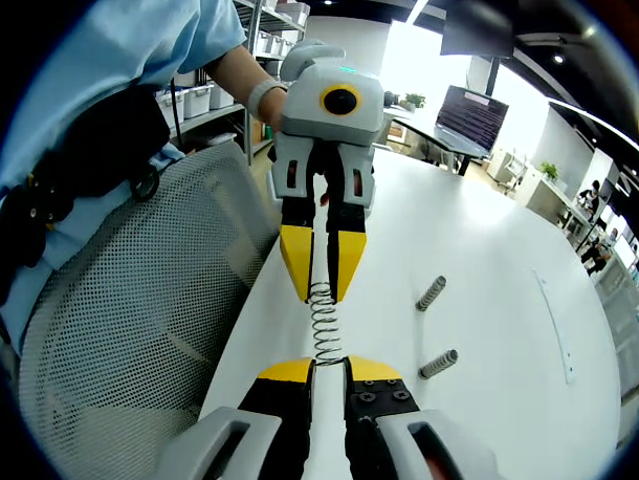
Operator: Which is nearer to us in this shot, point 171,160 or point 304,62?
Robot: point 304,62
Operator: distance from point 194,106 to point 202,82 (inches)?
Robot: 24.4 in
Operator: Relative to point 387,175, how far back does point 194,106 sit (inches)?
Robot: 26.9 in
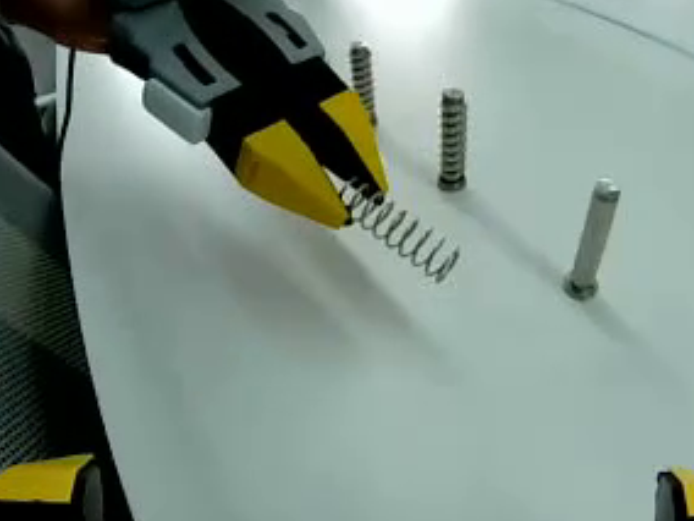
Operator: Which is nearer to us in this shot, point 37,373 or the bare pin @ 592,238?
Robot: the bare pin @ 592,238
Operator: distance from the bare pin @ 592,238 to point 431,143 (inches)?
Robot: 5.9 in
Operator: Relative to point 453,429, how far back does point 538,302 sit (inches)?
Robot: 1.5 in
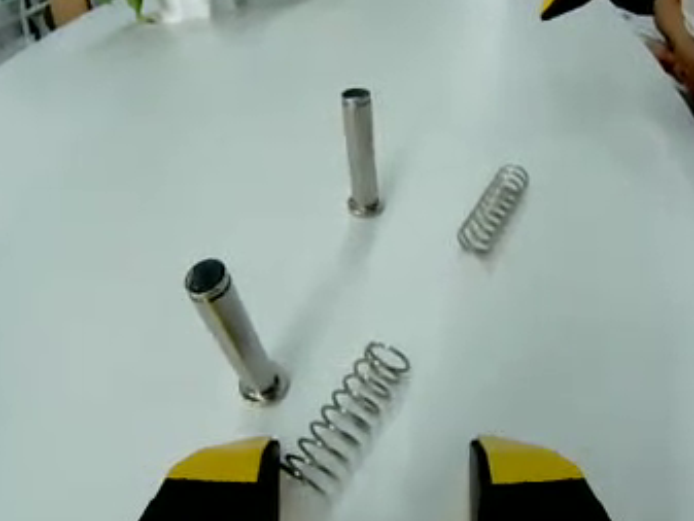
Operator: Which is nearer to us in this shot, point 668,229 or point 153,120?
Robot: point 668,229
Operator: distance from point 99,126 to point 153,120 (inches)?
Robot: 2.3 in
